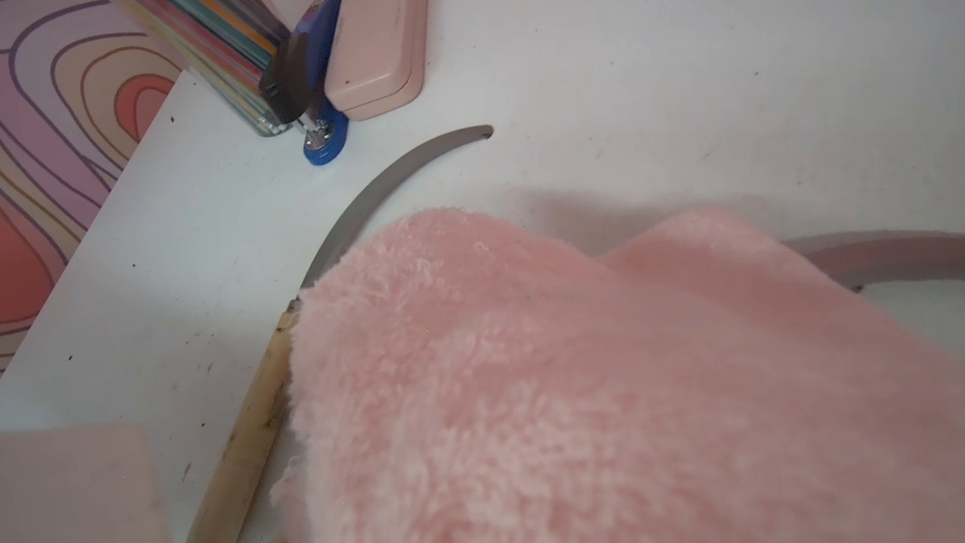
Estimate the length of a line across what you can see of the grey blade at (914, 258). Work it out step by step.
Actual size ≈ 1.7 cm
Opposite edges: (914, 233), (915, 280)
Size in pixels = √((915 − 914)² + (280 − 233)²) = 47 px
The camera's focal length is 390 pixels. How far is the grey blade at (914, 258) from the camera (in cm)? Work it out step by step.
Depth = focal length × actual size ÷ size in pixels = 390 × 1.7 ÷ 47 = 14.1 cm
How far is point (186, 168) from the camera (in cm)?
40.0
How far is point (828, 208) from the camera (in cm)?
16.3
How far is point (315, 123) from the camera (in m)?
0.297
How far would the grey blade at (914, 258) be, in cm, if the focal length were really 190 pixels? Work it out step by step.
Depth = focal length × actual size ÷ size in pixels = 190 × 1.7 ÷ 47 = 6.9 cm
